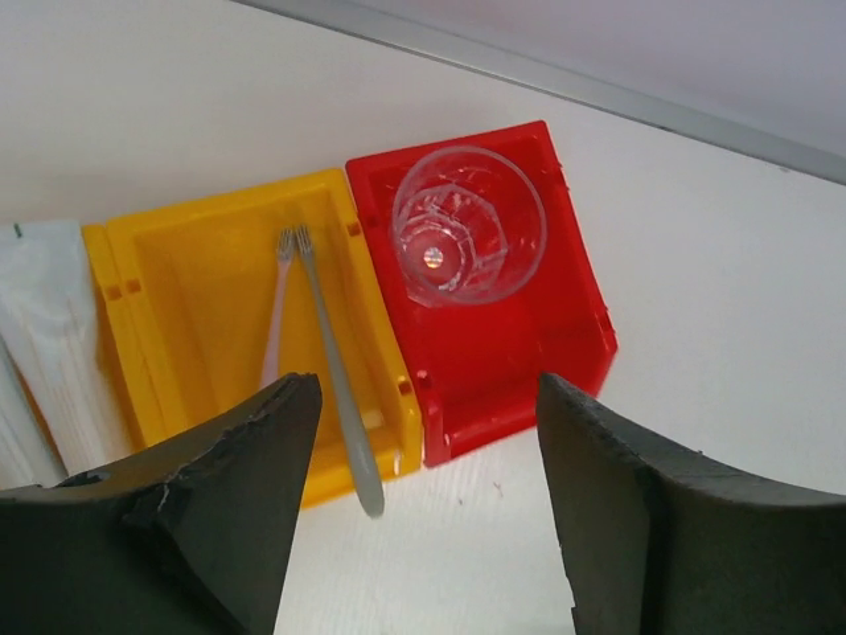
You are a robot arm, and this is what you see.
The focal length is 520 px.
Relative to my fingertips, how far to the side is the yellow bin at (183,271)?
Left 5.9 inches.
How far must the jaws travel forward to reach the level of the yellow bin?
5.7 inches.
